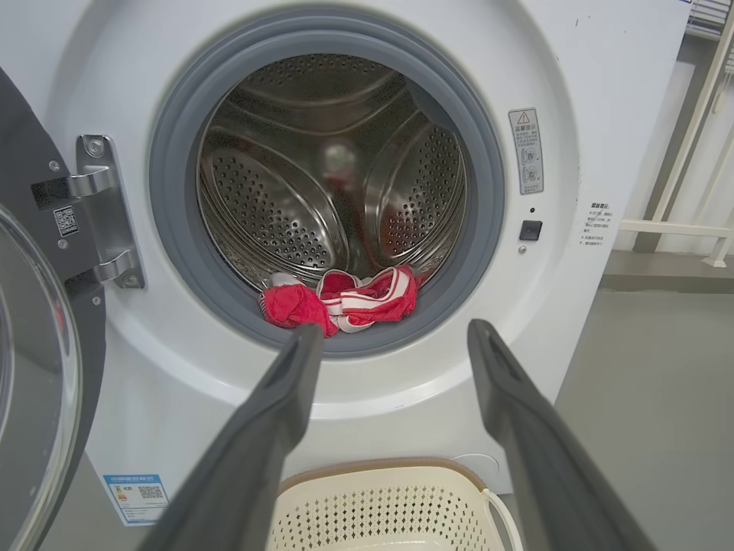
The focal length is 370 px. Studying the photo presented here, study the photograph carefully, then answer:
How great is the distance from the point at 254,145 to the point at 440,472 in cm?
62.1

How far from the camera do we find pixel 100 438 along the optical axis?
45.3 cm

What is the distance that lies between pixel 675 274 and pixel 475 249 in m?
1.432

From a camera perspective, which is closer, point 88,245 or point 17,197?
point 17,197

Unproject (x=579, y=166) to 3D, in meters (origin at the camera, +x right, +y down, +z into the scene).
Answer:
(0.208, -0.107, 0.347)

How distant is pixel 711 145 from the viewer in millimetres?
1298

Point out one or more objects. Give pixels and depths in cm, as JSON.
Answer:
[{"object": "QR sticker", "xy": [66, 220], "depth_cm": 30.4}]

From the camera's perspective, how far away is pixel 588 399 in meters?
0.809

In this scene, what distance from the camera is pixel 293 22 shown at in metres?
0.306

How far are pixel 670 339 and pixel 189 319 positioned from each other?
1.303 meters

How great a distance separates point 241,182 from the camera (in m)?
0.725

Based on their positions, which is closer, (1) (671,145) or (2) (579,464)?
(2) (579,464)

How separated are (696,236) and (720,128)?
0.457m

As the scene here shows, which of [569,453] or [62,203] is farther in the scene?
[62,203]

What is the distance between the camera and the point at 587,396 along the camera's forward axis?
2.685ft

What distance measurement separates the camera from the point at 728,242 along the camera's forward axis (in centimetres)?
136.0

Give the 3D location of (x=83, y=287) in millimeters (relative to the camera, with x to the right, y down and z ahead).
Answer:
(-236, 10, 330)

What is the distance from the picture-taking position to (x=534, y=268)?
41.2cm
